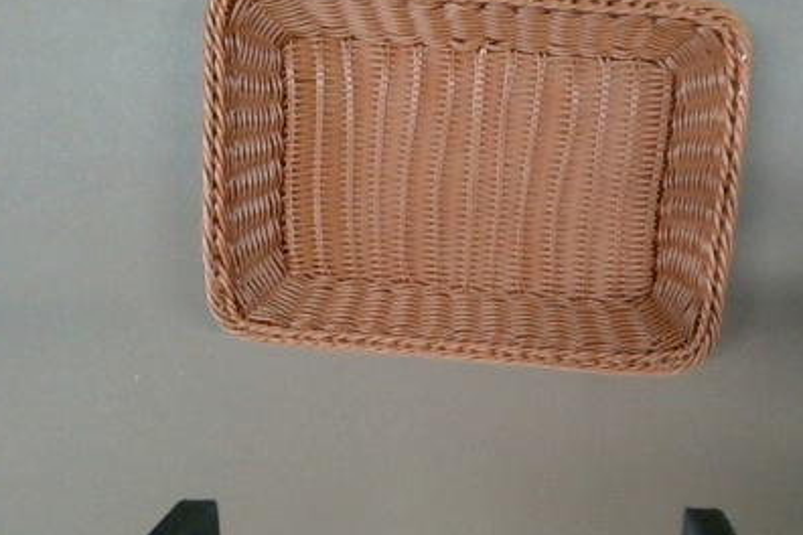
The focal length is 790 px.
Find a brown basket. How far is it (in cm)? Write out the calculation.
Position in the image: (475, 169)
Edge pixels: (206, 145), (735, 191)
Apparent size = √((735 − 206)² + (191 − 145)²) = 531 px
Real size ≈ 34.5 cm
Depth = focal length × real size / apparent size = 790 × 34.5 / 531 = 51.3 cm
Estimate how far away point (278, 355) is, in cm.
59.7
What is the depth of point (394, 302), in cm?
56.5
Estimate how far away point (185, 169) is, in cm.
57.3
